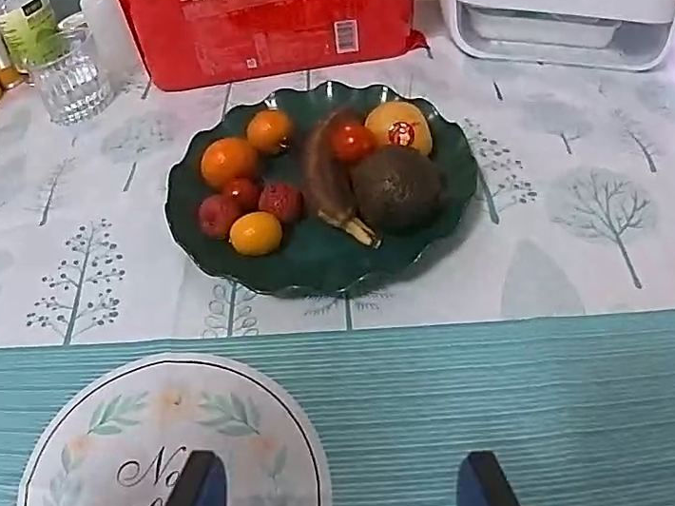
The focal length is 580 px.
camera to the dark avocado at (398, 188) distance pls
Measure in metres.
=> approx. 0.378 m
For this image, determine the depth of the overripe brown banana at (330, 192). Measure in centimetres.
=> approx. 40.4 cm
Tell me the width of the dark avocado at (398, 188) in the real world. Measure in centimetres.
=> approx. 6.1 cm
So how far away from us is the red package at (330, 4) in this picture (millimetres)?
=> approx. 504 mm
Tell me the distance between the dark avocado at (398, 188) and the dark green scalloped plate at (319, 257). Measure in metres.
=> approx. 0.076 m
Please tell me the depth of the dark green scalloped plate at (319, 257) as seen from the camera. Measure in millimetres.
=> approx. 412 mm
